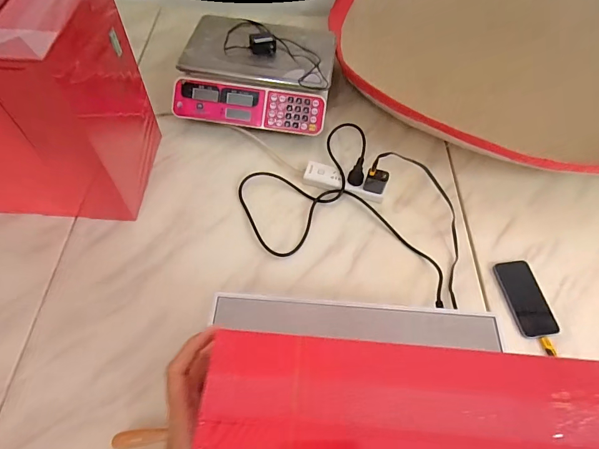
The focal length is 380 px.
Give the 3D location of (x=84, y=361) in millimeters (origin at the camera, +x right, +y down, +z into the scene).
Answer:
(-353, 225, 622)

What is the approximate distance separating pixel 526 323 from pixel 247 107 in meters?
0.714

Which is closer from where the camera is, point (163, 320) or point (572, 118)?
point (163, 320)

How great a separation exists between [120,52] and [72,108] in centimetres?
15.5

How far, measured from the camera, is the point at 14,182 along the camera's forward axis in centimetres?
76.9

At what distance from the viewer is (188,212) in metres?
0.791

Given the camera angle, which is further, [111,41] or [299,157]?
[299,157]

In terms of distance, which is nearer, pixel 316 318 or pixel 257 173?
pixel 316 318

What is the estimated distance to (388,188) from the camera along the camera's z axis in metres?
0.818

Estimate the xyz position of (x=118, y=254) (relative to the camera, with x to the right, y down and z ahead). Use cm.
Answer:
(-34.7, 5.8, 72.7)

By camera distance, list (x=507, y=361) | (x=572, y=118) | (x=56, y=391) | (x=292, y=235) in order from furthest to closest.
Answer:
(x=572, y=118)
(x=292, y=235)
(x=56, y=391)
(x=507, y=361)

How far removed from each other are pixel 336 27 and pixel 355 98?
207 mm

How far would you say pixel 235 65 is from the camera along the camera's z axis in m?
0.870

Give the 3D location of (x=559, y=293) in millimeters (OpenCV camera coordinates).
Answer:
(498, 131, 721)

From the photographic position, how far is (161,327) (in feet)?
2.164

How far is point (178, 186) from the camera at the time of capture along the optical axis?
2.715 feet

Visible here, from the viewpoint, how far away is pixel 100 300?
0.679 m

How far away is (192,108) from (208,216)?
26.8cm

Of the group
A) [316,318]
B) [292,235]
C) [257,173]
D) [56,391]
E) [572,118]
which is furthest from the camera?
[572,118]

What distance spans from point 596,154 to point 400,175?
0.761 m

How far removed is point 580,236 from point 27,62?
3.308 ft

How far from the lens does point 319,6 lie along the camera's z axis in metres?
1.121

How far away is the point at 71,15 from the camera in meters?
0.525
